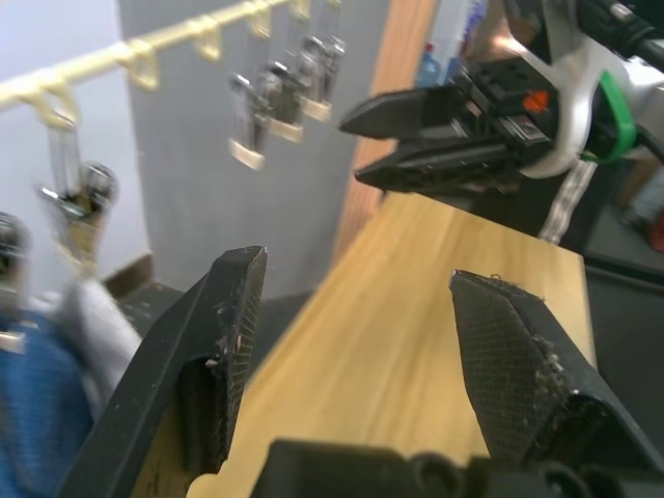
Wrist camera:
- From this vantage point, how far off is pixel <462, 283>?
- 0.10 m.
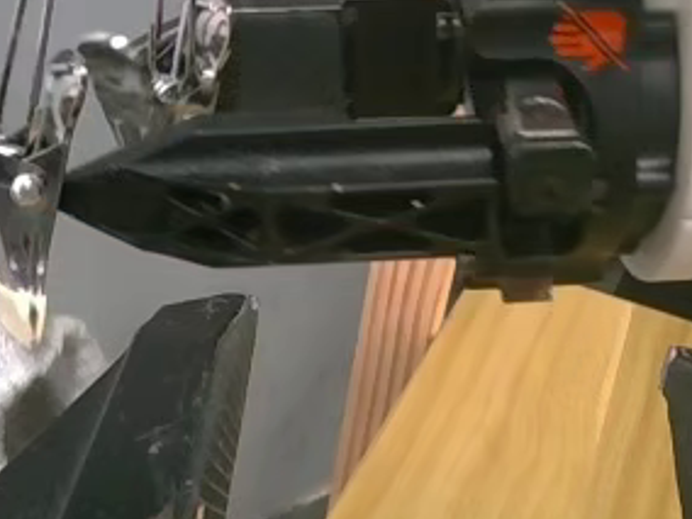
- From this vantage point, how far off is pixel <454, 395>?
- 0.49 m.
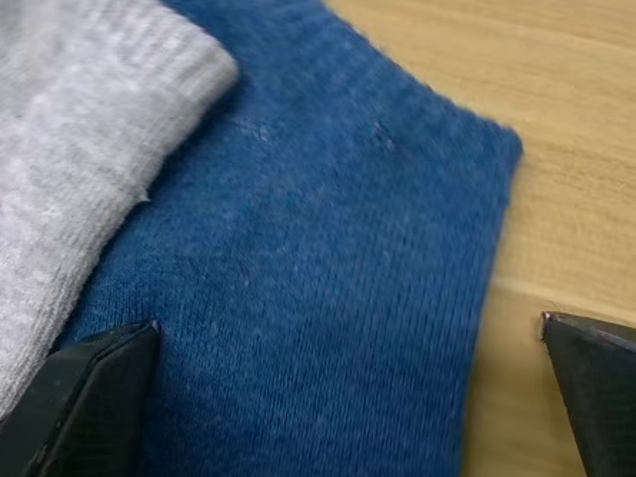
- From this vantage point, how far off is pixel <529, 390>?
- 0.10 m.
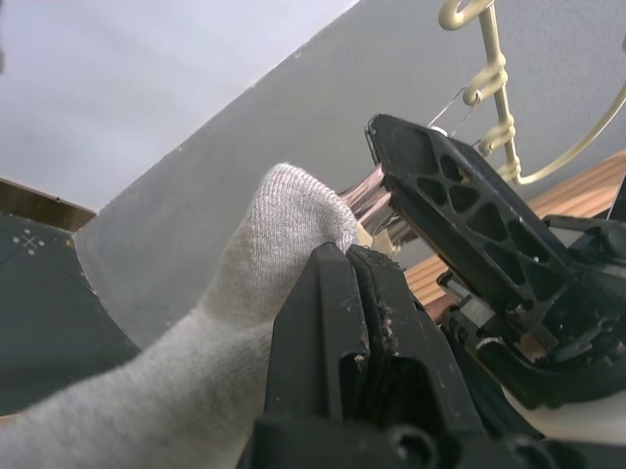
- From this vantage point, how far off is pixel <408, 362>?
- 0.06 m.
